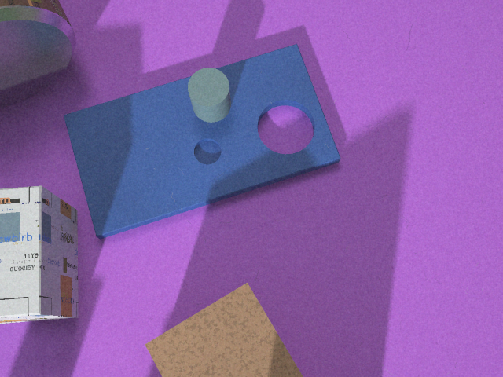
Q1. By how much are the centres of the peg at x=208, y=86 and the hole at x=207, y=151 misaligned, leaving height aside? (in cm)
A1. 2.8

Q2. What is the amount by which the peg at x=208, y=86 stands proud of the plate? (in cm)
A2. 2.4

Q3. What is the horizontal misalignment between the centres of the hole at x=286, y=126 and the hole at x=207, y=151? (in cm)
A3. 4.6

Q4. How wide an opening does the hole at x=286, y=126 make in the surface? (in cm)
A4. 3.2

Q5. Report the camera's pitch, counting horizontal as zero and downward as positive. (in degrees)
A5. 76

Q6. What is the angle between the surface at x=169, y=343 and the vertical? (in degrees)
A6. 90

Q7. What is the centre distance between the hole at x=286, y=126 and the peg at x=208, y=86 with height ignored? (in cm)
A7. 4.4

